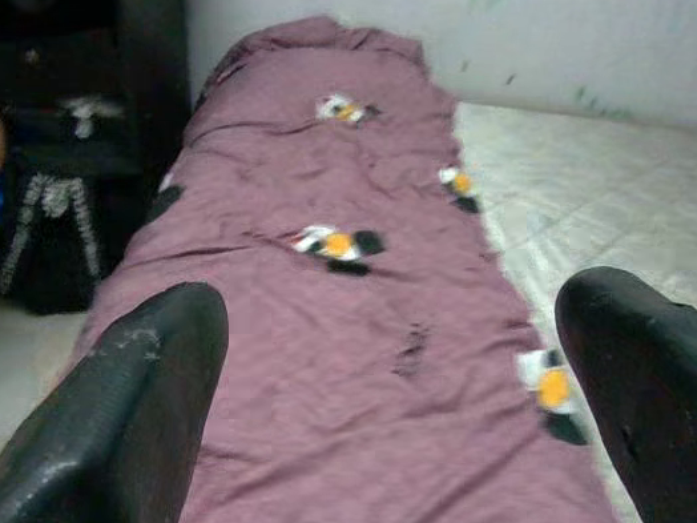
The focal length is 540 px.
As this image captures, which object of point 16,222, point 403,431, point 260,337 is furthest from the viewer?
point 16,222

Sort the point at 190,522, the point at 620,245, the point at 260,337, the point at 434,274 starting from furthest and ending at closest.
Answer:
the point at 620,245
the point at 434,274
the point at 260,337
the point at 190,522

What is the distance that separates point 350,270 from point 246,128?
43.1 centimetres

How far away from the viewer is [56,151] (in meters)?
1.052

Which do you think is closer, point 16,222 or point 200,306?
point 200,306

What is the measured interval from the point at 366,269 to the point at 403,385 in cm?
20.3

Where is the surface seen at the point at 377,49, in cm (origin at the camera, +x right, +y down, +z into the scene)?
(6.4, -48.4, 124.7)

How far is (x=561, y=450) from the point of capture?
499 mm

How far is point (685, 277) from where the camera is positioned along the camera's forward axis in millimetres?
806

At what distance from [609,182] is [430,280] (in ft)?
1.904

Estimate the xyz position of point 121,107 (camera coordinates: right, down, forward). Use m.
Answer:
(-0.433, -0.294, 1.045)

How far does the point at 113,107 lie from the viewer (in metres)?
1.044

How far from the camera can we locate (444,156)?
1.002m

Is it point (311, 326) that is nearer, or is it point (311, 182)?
point (311, 326)

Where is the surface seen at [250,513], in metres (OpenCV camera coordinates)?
(-0.076, 0.194, 0.418)

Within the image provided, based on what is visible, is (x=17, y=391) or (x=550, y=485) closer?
(x=550, y=485)

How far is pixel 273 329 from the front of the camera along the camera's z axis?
60.2 cm

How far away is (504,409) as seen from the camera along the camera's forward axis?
0.525 m

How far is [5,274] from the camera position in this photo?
108.7cm

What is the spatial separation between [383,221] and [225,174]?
26.6cm

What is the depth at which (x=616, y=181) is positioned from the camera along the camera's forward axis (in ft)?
3.525

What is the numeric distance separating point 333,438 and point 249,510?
0.313ft

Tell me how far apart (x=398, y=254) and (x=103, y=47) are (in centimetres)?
66.7
